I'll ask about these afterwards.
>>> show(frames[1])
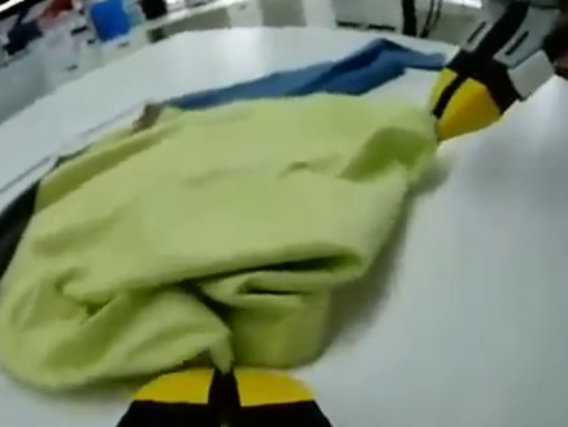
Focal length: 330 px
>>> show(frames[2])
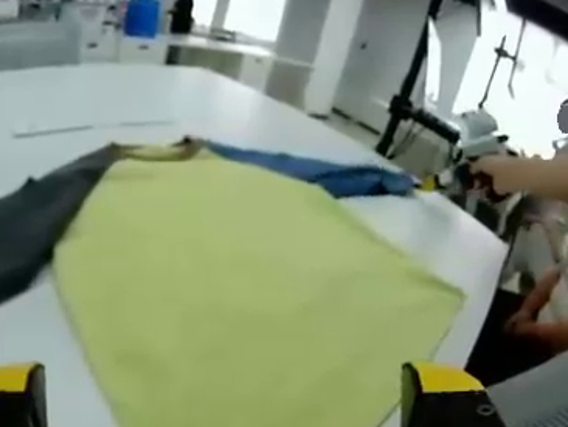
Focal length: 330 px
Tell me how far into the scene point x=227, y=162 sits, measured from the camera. I'd estimate 44.8cm.
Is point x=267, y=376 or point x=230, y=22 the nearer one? I'd say point x=267, y=376.
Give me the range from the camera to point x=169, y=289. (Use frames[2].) Maybe 23.1cm.
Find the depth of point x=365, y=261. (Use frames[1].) Looks like 12.1cm.
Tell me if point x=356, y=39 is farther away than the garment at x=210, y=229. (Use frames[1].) yes
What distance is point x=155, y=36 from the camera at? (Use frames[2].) Roughly 231.3cm from the viewpoint.
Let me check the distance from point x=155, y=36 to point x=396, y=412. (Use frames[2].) 288.4cm or so.
